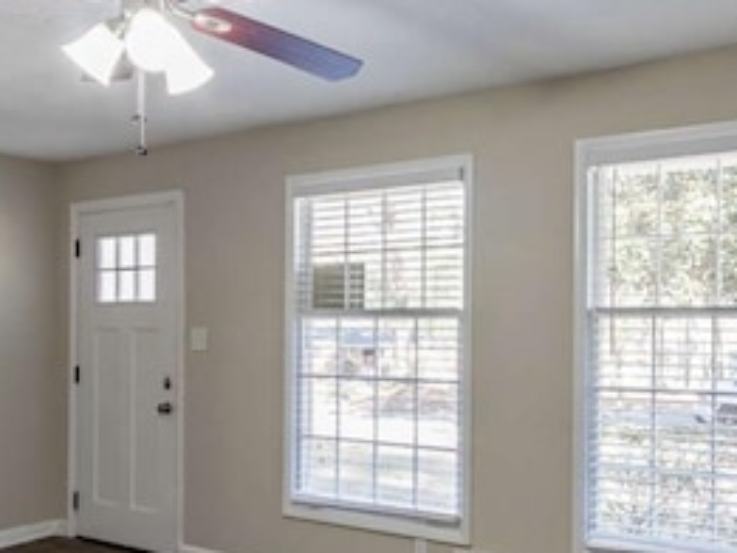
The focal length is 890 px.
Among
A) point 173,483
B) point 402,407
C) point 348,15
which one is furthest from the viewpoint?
point 173,483

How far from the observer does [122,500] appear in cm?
558

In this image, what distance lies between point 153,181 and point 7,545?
7.71 ft

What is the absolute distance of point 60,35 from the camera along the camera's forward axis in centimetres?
344

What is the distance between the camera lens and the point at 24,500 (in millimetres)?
5807

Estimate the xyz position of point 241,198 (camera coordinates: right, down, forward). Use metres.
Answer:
(-0.65, -0.41, 5.01)

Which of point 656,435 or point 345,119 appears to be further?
point 345,119

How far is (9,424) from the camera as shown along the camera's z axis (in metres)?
5.77

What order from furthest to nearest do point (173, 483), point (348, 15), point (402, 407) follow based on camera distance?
point (173, 483), point (402, 407), point (348, 15)

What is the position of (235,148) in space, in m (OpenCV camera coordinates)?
(-0.68, -0.68, 5.06)

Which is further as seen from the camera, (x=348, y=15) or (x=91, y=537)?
(x=91, y=537)

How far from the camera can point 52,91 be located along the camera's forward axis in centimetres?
424

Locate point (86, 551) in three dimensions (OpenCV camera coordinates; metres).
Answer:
(-1.62, 1.63, 5.49)

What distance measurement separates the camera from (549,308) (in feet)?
12.1

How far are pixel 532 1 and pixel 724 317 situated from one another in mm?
1339

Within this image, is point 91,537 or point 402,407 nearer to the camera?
point 402,407

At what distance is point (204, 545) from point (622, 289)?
286 centimetres

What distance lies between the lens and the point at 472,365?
3.95 metres

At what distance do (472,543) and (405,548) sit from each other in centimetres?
39

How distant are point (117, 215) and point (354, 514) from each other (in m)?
2.48

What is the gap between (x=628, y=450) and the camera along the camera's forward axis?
344 centimetres

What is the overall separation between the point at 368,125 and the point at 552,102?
40.6 inches

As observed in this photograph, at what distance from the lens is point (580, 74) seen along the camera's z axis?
364 cm
